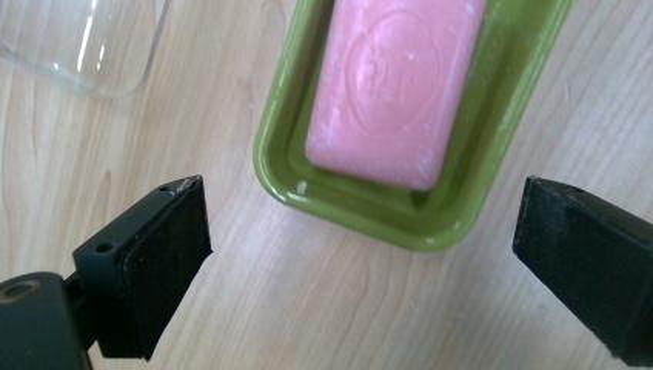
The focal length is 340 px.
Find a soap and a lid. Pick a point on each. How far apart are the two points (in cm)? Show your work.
Soap: at (396, 85), depth ≈ 11.7 cm
Lid: at (76, 47), depth ≈ 18.0 cm
Gap in the image plane ≈ 16.5 cm
Depth gap = 18.0 − 11.7 = 6.3 cm
Total distance = √(gap in the image plane² + depth gap²) = √(16.5² + 6.3²) = 17.7 cm
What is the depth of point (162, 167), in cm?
18.2
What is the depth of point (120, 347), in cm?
6.4
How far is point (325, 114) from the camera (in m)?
0.12
